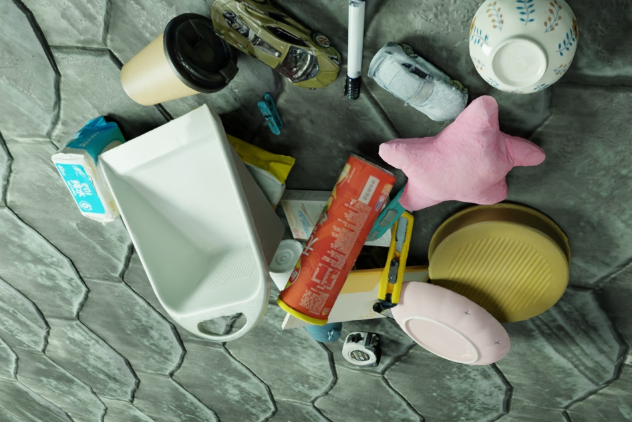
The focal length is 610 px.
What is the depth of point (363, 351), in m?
1.076
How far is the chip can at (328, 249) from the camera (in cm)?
78.5
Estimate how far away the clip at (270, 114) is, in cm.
78.7
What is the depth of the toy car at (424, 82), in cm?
70.1
